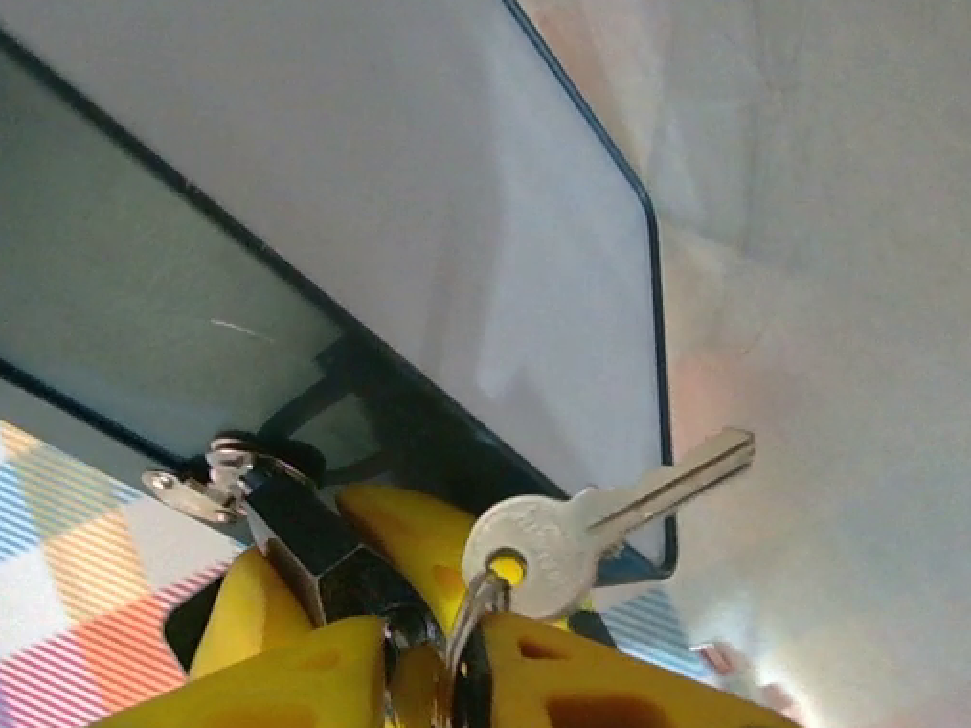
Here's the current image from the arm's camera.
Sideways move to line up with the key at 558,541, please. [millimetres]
16 mm to the right
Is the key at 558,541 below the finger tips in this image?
no
